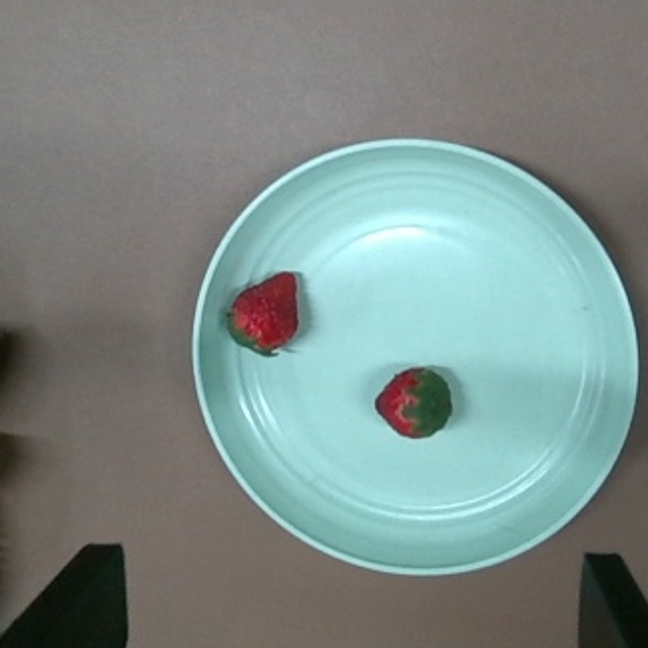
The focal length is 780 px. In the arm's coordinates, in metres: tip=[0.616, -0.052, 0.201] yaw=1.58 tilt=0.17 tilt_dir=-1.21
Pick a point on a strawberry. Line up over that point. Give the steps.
Strawberry: at (411, 403)
Where the gripper would land: (446, 381)
Gap right in the image ≈ -0.014 m
Gap up in the image ≈ -0.007 m
Image right, in the arm's axes = (cos(yaw), sin(yaw)) = (cos(1.58), sin(1.58)) = (-0.009, 1.000)
Image up, in the arm's axes = (-sin(yaw), cos(yaw)) = (-1.000, -0.009)
Move = gap right × image right + gap up × image up = -0.014 × (-0.009, 1.000) + (-0.007) × (-1.000, -0.009) = (0.007, -0.014) m
Target = tip + move = (0.616, -0.052) + (0.007, -0.014) = (0.623, -0.066) m
Length of the move = √(0.007² + (-0.014)²) = 0.016 m
Lined up before the move (within 0.02 m)? 0.016 < 0.02, so yes
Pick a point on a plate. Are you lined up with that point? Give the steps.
Plate: at (433, 256)
Where the gripper would land: (446, 381)
Gap right in the image ≈ -0.007 m
Gap up in the image ≈ 0.055 m
Image right, in the arm's axes = (cos(yaw), sin(yaw)) = (cos(1.58), sin(1.58)) = (-0.009, 1.000)
Image up, in the arm's axes = (-sin(yaw), cos(yaw)) = (-1.000, -0.009)
Move = gap right × image right + gap up × image up = -0.007 × (-0.009, 1.000) + 0.055 × (-1.000, -0.009) = (-0.055, -0.007) m
Target = tip + move = (0.616, -0.052) + (-0.055, -0.007) = (0.561, -0.059) m
Length of the move = √((-0.055)² + (-0.007)²) = 0.055 m
Lined up (within 0.02 m)? 0.055 ≥ 0.02, so no
